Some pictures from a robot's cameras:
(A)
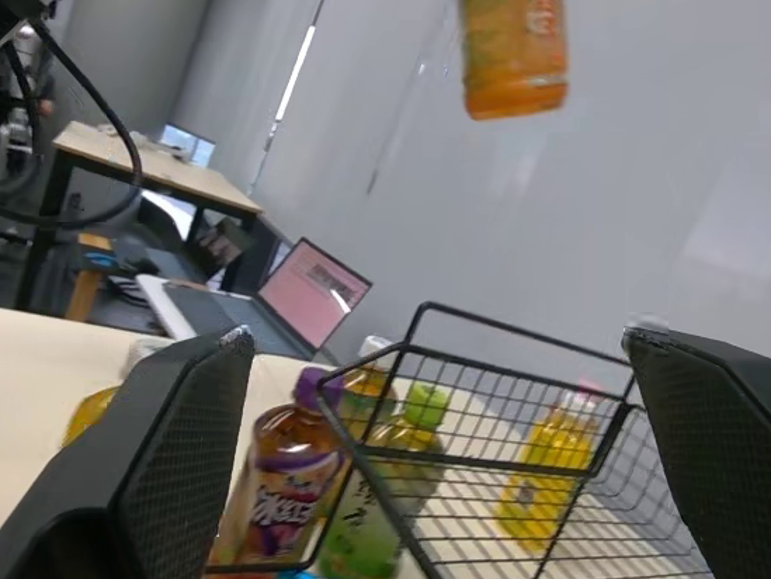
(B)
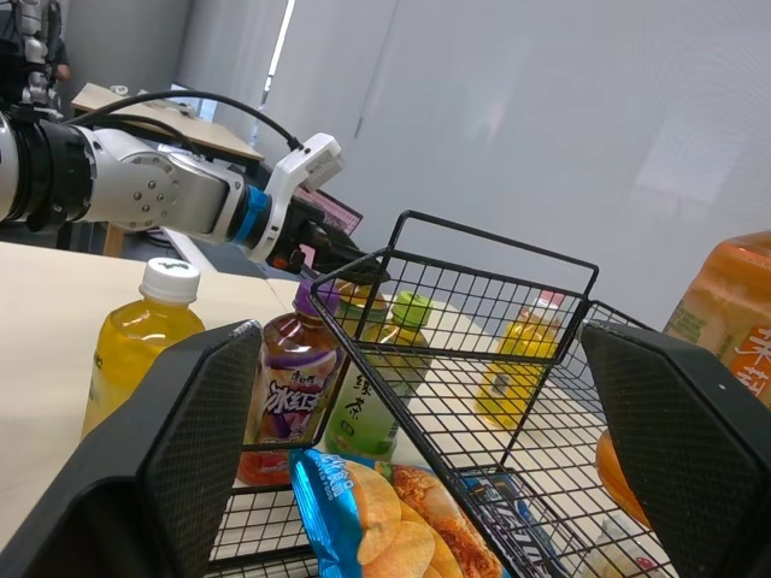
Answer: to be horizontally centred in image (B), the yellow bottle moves right.
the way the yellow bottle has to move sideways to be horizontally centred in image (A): left.
